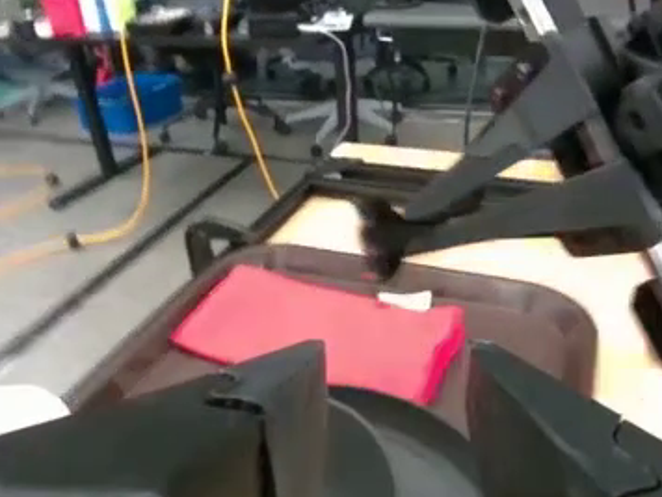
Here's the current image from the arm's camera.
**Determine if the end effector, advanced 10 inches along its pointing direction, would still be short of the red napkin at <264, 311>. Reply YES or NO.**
YES

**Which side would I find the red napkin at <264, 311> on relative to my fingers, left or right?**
That's left.

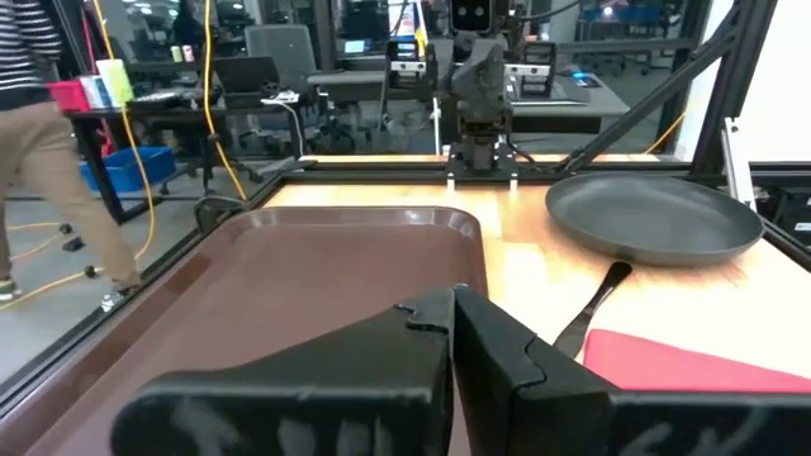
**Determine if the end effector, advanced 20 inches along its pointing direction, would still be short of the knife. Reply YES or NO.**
NO

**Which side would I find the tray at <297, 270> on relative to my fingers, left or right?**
That's left.

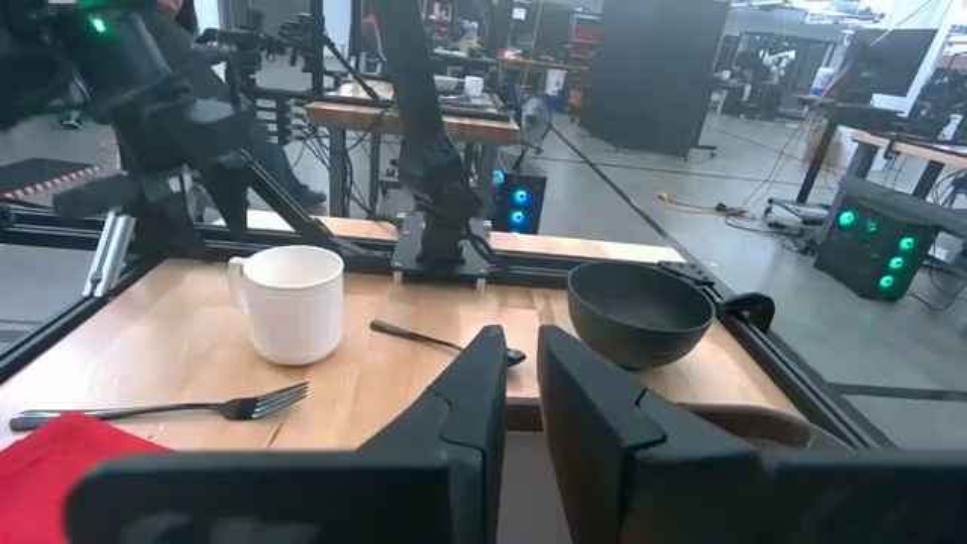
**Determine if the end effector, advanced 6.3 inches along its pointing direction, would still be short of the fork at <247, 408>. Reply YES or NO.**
YES

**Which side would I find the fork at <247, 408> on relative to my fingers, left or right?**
That's left.

